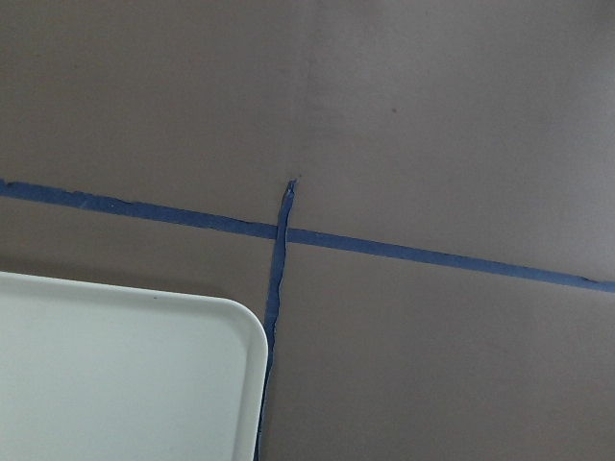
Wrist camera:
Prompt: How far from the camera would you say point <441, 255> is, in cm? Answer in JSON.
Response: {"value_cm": 35.4}

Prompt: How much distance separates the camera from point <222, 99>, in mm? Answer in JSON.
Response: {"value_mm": 304}

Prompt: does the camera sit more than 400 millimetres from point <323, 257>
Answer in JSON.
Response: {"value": false}

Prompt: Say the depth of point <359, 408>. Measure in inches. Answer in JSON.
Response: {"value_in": 12.6}

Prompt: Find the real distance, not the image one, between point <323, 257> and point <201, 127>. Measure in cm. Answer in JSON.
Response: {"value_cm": 12.2}

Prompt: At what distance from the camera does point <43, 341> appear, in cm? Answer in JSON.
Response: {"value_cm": 25.4}

